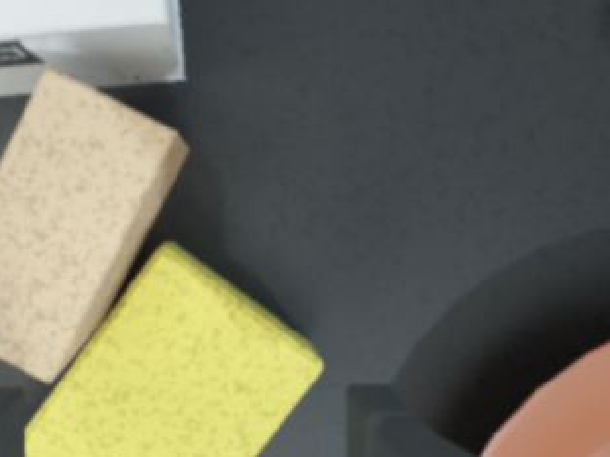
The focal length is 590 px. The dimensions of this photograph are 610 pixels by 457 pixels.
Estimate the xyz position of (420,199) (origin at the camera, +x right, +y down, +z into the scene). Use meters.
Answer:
(0.035, -0.009, 0.199)

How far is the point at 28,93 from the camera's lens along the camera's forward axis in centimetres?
17.5

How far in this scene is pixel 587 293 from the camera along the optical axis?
20.9 cm

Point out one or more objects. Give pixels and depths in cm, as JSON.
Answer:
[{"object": "box", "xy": [57, 226], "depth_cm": 12.4}, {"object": "sponge", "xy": [161, 416], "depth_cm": 16.5}]

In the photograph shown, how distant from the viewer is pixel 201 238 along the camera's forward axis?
0.19 metres

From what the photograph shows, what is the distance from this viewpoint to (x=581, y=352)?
211mm

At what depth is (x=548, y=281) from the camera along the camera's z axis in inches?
8.15

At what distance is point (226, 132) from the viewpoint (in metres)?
0.19

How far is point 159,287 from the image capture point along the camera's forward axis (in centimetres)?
16.2

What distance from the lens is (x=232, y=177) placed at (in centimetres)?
18.9
